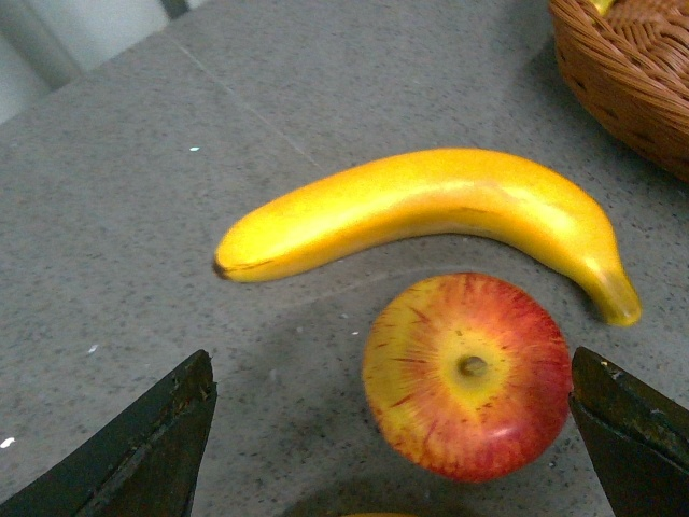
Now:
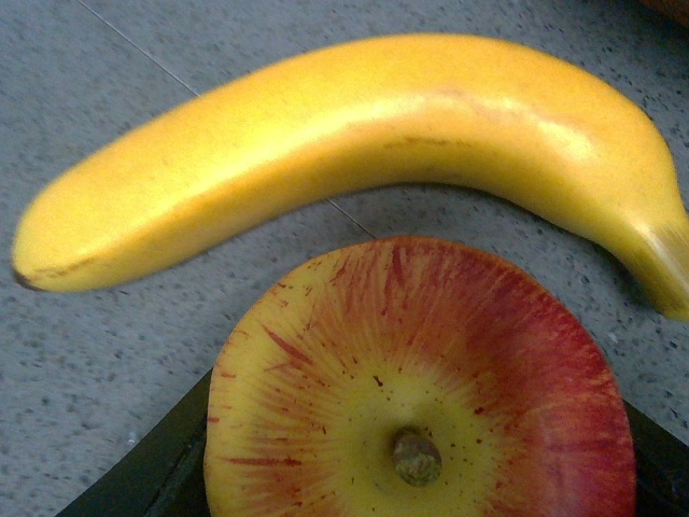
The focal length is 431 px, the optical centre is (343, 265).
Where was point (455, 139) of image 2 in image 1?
[490, 210]
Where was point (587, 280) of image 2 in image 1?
[565, 302]
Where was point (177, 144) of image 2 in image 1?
[327, 199]
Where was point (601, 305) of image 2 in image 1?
[573, 318]
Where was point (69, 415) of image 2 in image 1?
[231, 360]
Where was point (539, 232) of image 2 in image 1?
[537, 270]
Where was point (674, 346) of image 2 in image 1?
[616, 345]
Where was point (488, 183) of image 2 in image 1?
[507, 237]
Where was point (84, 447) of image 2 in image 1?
[241, 380]
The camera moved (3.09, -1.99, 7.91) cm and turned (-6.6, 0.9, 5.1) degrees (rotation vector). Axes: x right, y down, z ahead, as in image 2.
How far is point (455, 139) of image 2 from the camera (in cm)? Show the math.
Match in image 1: (490, 210)
Lens distortion: small
Without the rotation = (490, 210) rotated by (6.6, -0.9, -5.1) degrees = (478, 146)
Parallax in x = 478 - 455 = 23 px
Pixels from centre = 478 - 343 = 135 px
Depth = (focal length * move right - pixels from centre * move ahead) / parallax = (431 * 3.09 - 135 * 7.91) / 23 = (1331.79 - 1067.85) / 23 = 263.94 / 23 = 11.5 cm
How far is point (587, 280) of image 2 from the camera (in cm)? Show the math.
Match in image 1: (565, 302)
Lens distortion: small
Without the rotation = (565, 302) rotated by (6.6, -0.9, -5.1) degrees = (557, 233)
Parallax in y = 233 - 280 = -47 px
Pixels from centre = 233 - 265 = -32 px
Depth = (focal length * move down - pixels from centre * move ahead) / parallax = (431 * (-1.99) - (-32) * 7.91) / (-47) = (-857.69 - (-253.12)) / (-47) = -604.57 / (-47) = 12.9 cm
